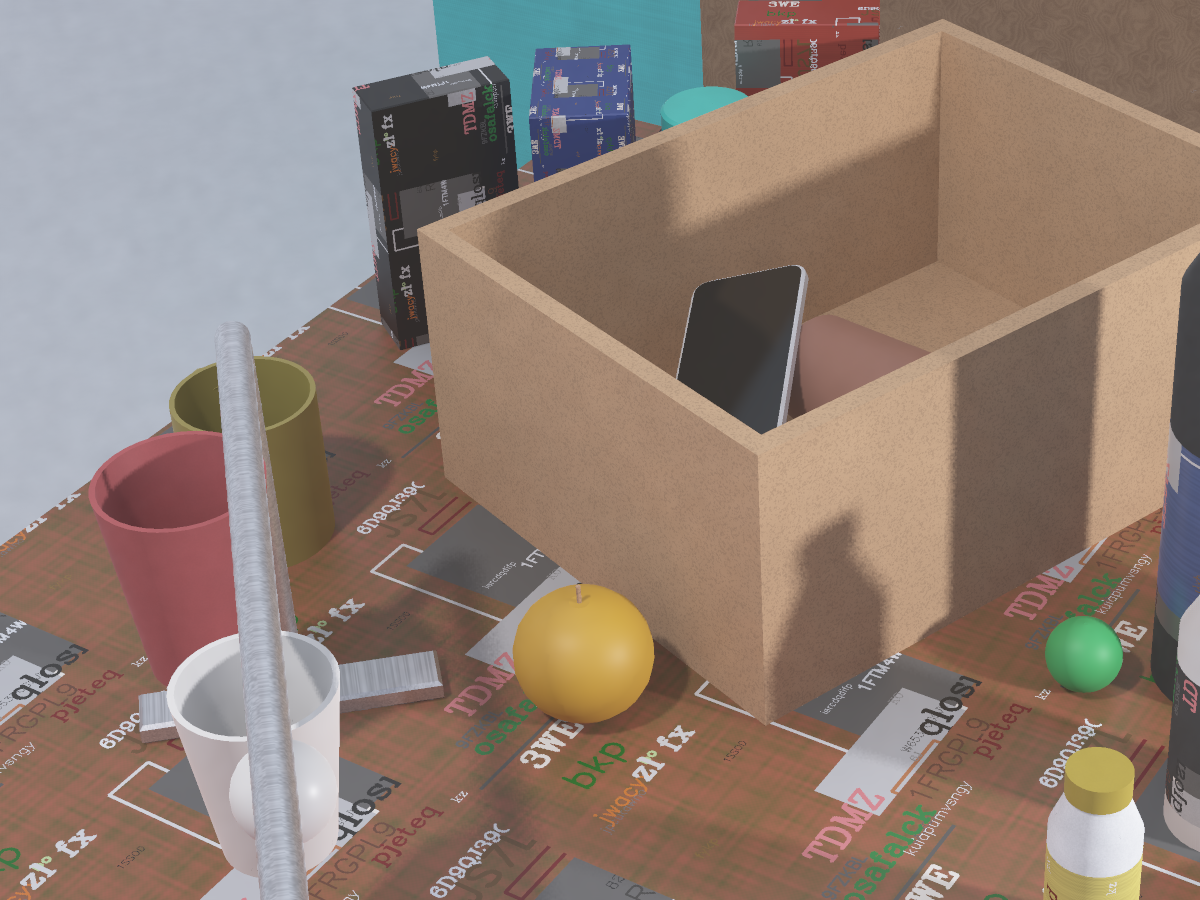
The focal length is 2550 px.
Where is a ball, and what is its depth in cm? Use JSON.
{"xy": [1084, 654], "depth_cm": 130.3}
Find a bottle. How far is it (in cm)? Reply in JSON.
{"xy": [1095, 831], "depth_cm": 111.5}
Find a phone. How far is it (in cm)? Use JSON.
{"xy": [746, 343], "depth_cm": 148.9}
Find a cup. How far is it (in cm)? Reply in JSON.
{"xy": [171, 562], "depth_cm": 119.1}
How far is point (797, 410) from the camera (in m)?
1.482
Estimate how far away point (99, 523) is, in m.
1.201
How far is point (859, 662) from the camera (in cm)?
134.7
